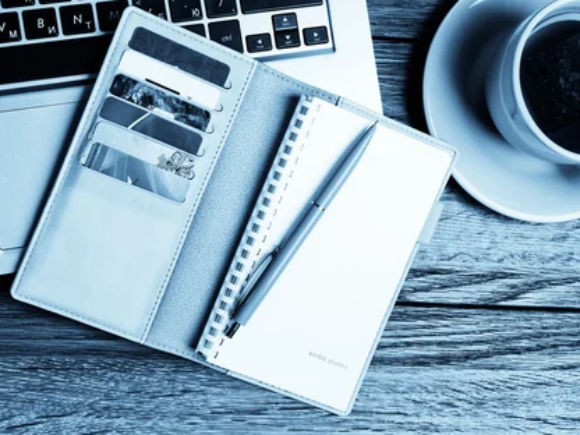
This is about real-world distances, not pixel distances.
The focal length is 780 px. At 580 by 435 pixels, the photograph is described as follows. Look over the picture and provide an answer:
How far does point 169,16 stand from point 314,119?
118mm

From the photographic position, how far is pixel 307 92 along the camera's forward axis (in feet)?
1.71

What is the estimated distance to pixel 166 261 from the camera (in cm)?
51

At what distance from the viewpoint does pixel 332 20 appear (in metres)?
0.53

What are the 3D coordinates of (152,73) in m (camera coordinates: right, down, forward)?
(-0.09, -0.09, 0.51)

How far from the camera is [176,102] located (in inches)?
20.0

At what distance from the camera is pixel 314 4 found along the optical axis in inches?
20.6

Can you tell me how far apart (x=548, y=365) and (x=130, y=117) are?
363 millimetres

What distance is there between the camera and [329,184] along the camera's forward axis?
516mm

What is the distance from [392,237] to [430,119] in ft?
0.29

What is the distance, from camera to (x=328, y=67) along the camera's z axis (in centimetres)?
53

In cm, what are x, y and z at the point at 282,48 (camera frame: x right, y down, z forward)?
(-1, -11, 52)

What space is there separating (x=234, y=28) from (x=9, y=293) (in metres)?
0.24

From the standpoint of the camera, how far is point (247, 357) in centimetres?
52

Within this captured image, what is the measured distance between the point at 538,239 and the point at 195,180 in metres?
0.27

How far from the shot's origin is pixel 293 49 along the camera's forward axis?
52 centimetres

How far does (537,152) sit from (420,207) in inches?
3.3

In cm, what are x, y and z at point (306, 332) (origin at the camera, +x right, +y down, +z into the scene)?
(1, 8, 53)
